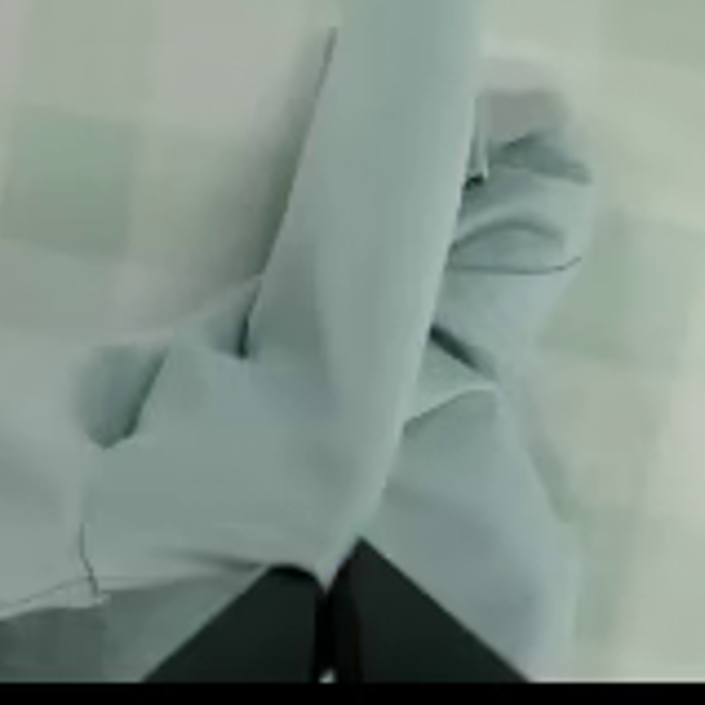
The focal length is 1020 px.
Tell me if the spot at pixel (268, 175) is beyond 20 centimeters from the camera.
yep
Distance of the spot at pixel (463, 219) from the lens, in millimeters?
268 millimeters
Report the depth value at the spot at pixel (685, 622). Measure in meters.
0.285 meters
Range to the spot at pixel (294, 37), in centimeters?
27.8 centimeters
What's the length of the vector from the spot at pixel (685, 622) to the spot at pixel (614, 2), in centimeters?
16.8 centimeters
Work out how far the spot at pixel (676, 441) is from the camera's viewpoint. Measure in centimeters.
27.9 centimeters
